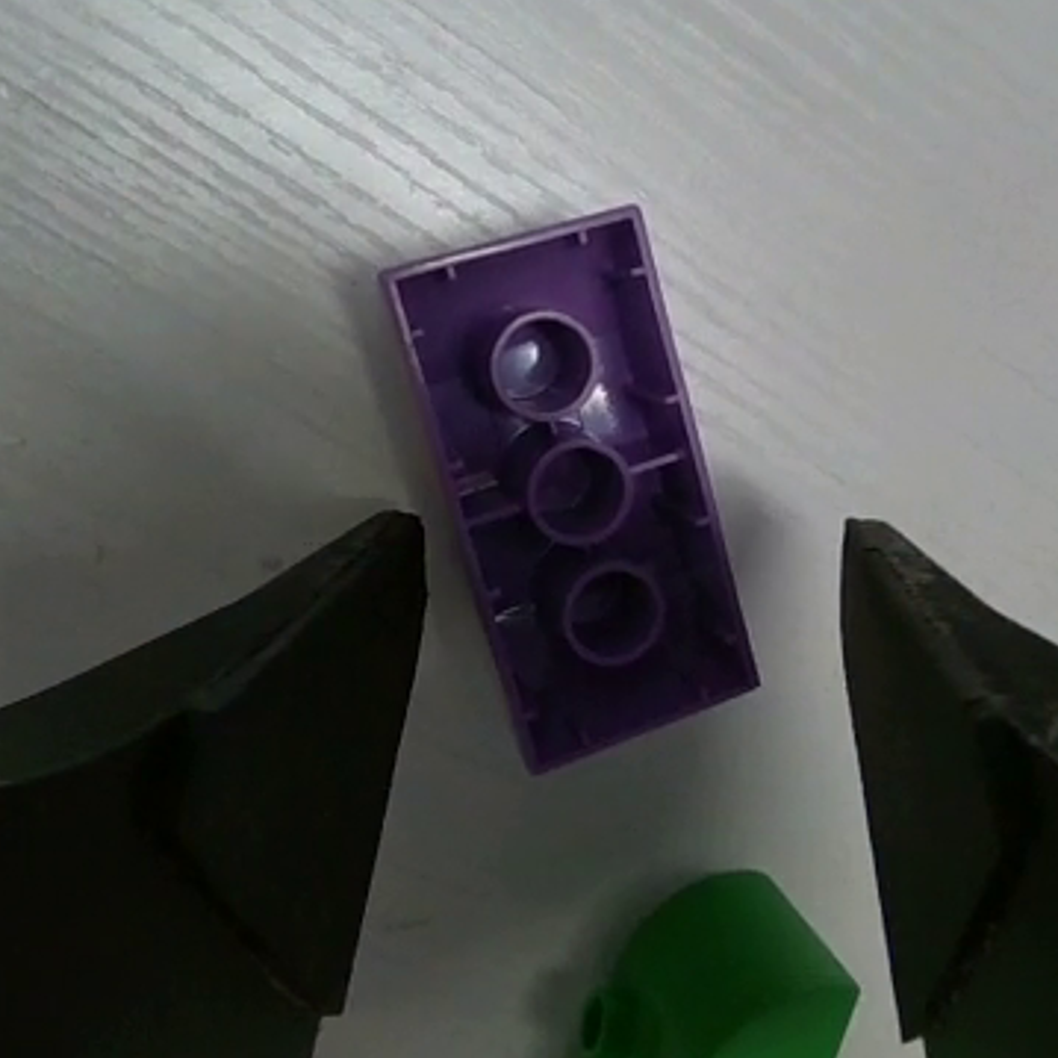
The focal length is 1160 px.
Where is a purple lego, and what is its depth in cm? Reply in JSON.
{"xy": [549, 375], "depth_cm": 14.2}
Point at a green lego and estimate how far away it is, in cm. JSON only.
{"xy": [726, 1000], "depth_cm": 15.0}
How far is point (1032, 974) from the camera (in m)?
0.07
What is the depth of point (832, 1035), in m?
0.15
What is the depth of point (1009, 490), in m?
0.19
